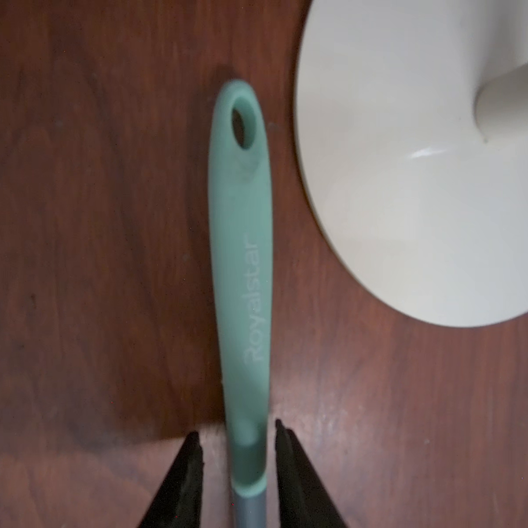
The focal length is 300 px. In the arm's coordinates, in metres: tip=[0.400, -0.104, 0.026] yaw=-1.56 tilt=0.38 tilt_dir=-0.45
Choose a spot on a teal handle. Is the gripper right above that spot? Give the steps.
Teal handle: at (240, 256)
Spot straight below the gripper: (243, 440)
Gap right in the image ≈ -0.001 m
Gap up in the image ≈ 0.056 m
Image right, in the arm's axes = (cos(yaw), sin(yaw)) = (cos(-1.56), sin(-1.56)) = (0.011, -1.000)
Image up, in the arm's axes = (-sin(yaw), cos(yaw)) = (1.000, 0.011)
Move = gap right · image right + gap up · image up = -0.001 · (0.011, -1.000) + 0.056 · (1.000, 0.011) = (0.056, 0.002) m
New position = tip + move = (0.400, -0.104) + (0.056, 0.002) = (0.456, -0.102) m
Distance to move = √(0.056² + 0.002²) = 0.056 m
Lined up (within 0.02 m)? 0.056 ≥ 0.02, so no
